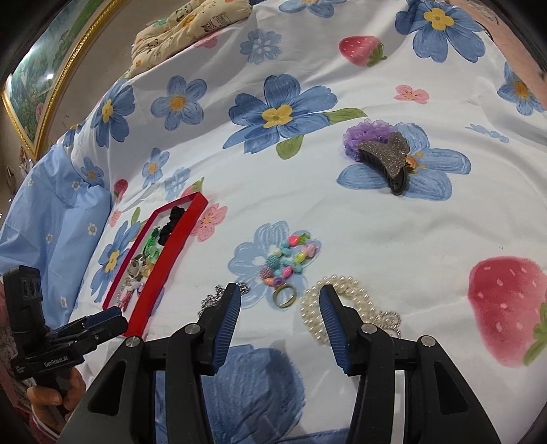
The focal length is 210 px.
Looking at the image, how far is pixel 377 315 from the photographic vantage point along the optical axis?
5.27 inches

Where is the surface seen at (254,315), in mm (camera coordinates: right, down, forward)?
(-23, 79, 193)

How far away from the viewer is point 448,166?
0.597ft

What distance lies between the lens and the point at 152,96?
43.5cm

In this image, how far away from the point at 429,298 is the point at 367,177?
0.161 metres

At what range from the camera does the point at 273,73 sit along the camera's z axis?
418mm

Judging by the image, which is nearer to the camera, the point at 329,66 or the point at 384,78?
the point at 384,78

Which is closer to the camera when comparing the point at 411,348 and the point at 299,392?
the point at 411,348

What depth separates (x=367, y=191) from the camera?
8.61 inches

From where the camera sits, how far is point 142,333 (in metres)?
0.241

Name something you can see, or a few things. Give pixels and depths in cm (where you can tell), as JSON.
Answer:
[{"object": "purple scrunchie", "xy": [365, 134], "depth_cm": 25.0}, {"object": "red-rimmed tray", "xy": [168, 265], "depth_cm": 30.3}, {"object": "patterned cushion", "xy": [184, 30]}, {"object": "light blue pillow", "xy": [57, 212]}, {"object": "silver chain", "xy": [208, 301]}, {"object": "ring", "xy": [276, 296]}]

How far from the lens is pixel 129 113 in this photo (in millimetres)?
455

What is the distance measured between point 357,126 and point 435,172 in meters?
0.135

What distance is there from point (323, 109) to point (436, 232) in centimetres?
36.1

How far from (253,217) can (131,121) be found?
0.577m

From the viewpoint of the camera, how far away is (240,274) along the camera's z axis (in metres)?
0.237

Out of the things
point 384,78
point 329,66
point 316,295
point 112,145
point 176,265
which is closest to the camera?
point 316,295

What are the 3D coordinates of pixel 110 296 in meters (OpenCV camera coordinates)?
(-0.384, 0.143, 0.353)
